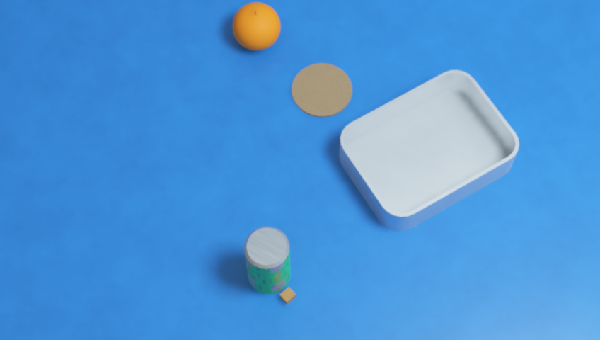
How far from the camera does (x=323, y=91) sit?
5.887 feet

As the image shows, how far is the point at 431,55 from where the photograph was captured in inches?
71.92

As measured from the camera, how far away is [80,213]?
67.20 inches

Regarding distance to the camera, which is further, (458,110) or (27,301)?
(458,110)

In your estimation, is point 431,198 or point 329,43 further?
point 329,43

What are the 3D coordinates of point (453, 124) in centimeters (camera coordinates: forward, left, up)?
(176.7, -25.3, 7.5)

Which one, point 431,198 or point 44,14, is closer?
point 431,198

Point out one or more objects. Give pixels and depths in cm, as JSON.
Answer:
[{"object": "coaster", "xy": [322, 90], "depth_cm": 179.5}, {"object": "block", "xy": [288, 295], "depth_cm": 163.3}]

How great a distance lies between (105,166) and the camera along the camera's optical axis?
1742 mm

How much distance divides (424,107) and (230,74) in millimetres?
332

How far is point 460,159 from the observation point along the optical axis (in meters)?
1.739

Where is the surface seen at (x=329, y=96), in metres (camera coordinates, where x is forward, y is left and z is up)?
(1.790, -0.049, 0.122)

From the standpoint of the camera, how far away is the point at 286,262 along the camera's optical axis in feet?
5.121

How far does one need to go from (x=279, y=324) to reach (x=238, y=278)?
0.318 ft

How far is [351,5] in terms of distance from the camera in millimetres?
1871

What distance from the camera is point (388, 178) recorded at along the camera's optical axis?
172.6 cm

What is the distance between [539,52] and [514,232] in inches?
13.29

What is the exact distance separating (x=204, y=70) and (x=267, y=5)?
15.3cm
